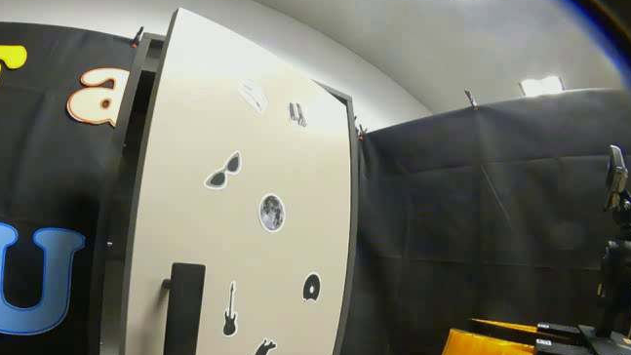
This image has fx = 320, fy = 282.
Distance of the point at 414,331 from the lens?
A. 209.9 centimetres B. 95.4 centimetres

B

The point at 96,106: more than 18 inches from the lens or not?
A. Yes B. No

A

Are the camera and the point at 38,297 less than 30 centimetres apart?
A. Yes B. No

B

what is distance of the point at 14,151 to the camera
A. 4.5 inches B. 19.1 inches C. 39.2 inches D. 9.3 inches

B

